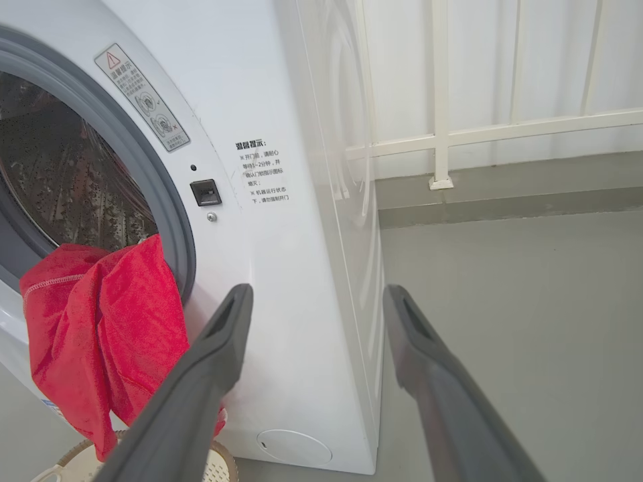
real distance pixel x=623, y=244 to pixel x=388, y=134 = 0.639 m
pixel x=279, y=130 depth from viewpoint = 0.205 m
pixel x=493, y=96 distance from viewpoint = 0.901 m
pixel x=195, y=197 distance to camera = 0.260 m
distance from camera to pixel x=623, y=244 = 0.773 m
larger camera distance pixel x=388, y=134 or pixel x=197, y=91 = pixel x=388, y=134
line length pixel x=611, y=19 to pixel x=195, y=197 = 1.065 m
